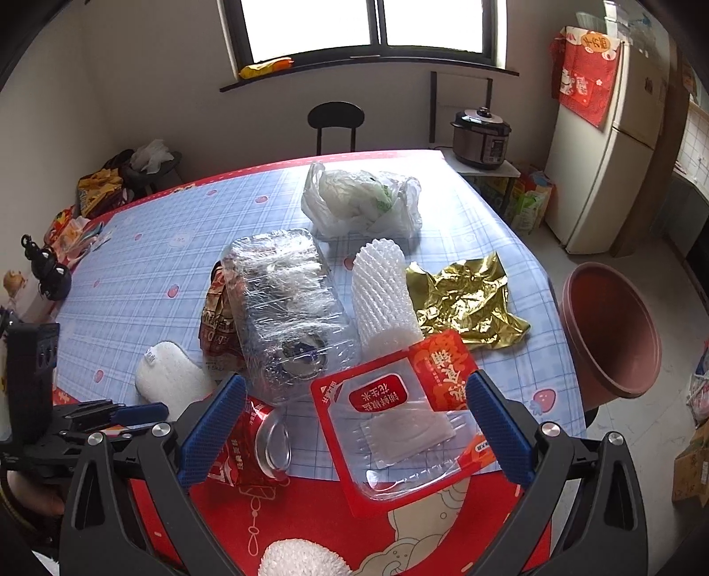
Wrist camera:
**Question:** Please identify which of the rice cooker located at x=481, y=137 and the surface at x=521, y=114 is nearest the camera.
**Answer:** The nearer one is the rice cooker located at x=481, y=137.

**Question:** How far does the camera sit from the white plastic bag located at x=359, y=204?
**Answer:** The white plastic bag located at x=359, y=204 sits about 0.364m away.

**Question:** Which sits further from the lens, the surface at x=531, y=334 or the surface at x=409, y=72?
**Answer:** That would be the surface at x=409, y=72.

